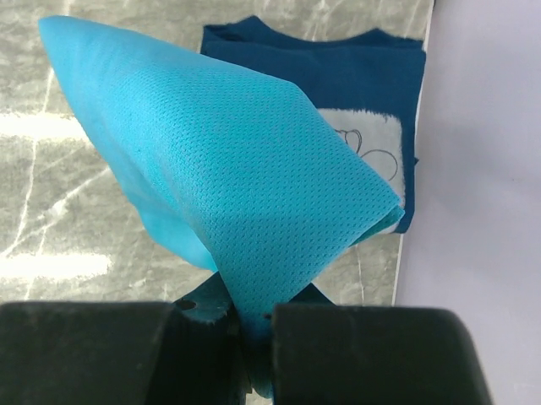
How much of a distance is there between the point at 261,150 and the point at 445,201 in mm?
330

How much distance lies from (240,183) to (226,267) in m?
0.02

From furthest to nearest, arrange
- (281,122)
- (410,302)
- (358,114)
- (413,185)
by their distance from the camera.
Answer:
(410,302) → (413,185) → (358,114) → (281,122)

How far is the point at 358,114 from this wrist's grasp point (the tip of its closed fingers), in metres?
0.23

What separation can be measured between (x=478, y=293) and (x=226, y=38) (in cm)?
34.6

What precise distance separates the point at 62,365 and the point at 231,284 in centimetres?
5.7

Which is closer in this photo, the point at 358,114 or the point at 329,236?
the point at 329,236

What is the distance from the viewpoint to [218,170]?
0.10 metres

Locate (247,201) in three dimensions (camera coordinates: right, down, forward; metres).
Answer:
(-0.009, 0.000, 0.094)

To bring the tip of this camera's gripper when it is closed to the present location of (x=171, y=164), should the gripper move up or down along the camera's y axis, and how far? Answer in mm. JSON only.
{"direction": "up", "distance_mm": 30}

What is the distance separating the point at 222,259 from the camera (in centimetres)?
9.1

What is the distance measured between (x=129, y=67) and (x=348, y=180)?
0.10 m

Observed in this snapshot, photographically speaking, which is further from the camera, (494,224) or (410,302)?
(410,302)

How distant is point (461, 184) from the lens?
0.35 meters

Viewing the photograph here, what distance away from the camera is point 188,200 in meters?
0.10

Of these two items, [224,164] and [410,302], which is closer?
[224,164]

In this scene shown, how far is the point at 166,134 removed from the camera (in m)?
0.11

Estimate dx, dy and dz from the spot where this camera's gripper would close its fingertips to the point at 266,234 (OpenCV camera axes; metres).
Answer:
(0.002, -0.009, -0.058)

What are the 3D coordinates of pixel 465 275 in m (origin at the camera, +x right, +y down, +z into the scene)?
(0.196, 0.078, 0.344)

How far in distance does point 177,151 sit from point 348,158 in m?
0.05

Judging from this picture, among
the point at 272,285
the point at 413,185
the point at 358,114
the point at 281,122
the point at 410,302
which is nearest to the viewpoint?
the point at 272,285

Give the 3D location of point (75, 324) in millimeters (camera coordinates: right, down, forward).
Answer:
(-20, 12, 32)

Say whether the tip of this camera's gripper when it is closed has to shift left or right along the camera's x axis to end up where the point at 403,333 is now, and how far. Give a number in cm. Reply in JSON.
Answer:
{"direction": "right", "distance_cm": 1.7}

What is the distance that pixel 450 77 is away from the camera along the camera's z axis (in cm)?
36.6

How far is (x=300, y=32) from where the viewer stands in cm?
32.9

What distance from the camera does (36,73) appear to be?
0.928 ft

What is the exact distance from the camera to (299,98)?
4.56 inches
